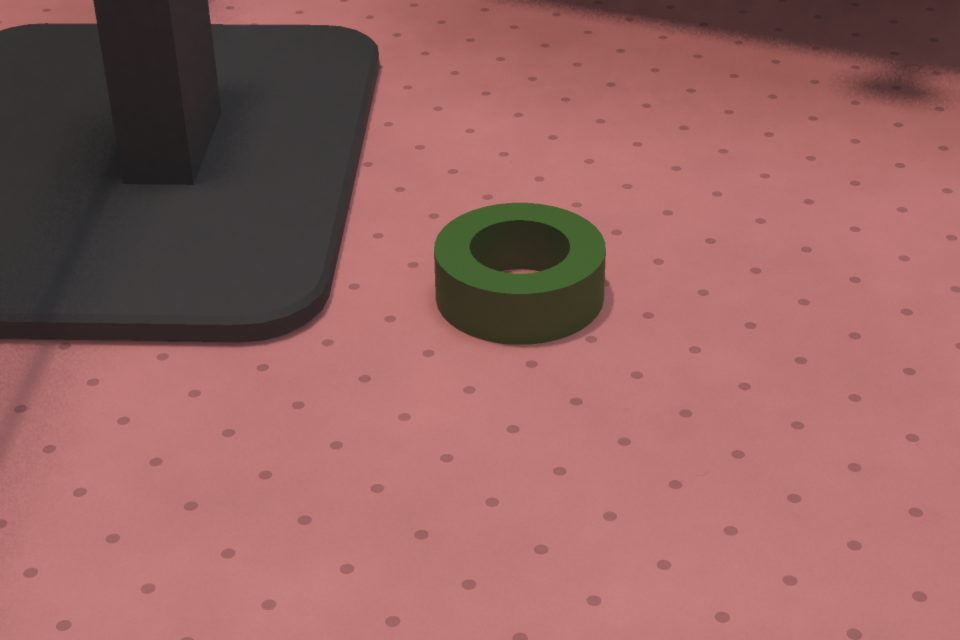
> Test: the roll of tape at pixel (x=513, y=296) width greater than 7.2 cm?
no
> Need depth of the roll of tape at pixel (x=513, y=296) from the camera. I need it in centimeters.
48.0 cm
